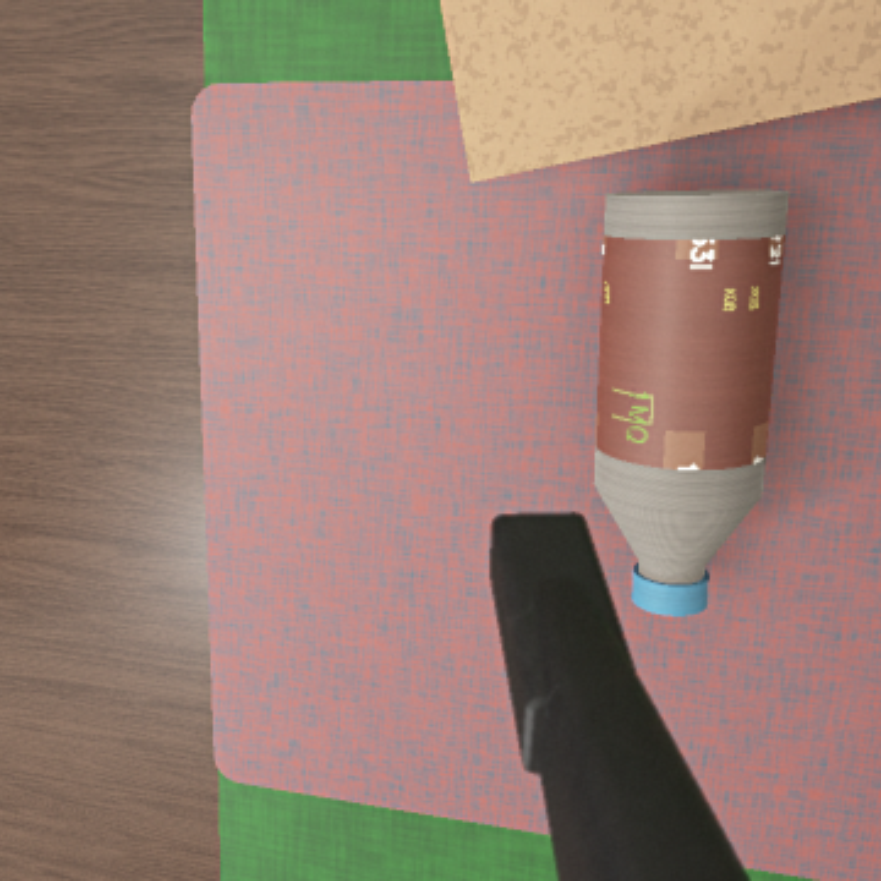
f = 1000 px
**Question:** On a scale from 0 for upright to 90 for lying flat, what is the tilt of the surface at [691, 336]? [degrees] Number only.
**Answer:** 90

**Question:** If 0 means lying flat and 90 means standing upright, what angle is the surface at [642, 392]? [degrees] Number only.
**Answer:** 30

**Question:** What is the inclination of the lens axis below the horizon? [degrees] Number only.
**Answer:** 72

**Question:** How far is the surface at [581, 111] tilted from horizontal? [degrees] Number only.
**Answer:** 9

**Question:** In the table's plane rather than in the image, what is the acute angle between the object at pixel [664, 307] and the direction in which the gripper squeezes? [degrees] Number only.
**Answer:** 90

